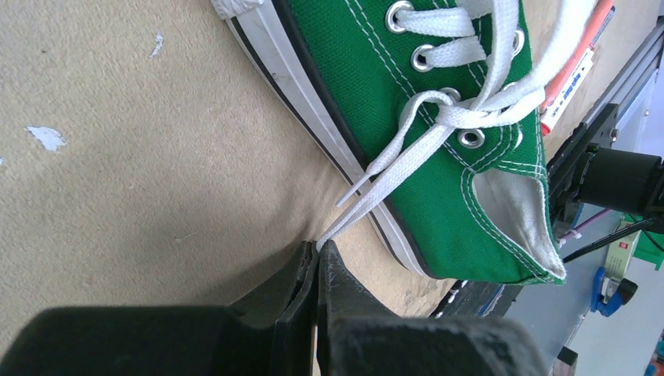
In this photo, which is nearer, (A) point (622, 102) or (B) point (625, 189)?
(B) point (625, 189)

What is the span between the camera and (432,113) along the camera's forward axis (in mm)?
115

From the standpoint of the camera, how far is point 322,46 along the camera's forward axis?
0.322 ft

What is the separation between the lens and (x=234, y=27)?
0.099m

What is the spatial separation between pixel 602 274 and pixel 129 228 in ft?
2.798

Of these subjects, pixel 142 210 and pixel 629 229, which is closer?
pixel 142 210

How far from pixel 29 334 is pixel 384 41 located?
102mm

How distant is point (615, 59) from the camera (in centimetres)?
37.8

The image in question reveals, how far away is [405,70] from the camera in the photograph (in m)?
0.108

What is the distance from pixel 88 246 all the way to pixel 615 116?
523 mm

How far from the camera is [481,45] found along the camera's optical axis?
107 millimetres

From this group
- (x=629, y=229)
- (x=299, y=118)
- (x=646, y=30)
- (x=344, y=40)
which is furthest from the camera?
(x=646, y=30)

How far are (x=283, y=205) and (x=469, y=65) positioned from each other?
85 mm

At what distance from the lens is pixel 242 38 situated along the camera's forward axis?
10.1cm

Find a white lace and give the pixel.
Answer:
[368, 196]

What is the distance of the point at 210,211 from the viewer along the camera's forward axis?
4.65 inches

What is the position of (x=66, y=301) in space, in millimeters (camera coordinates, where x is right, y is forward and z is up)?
(-79, 97, -32)

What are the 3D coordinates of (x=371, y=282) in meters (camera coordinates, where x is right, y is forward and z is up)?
(0.020, 0.194, -0.052)
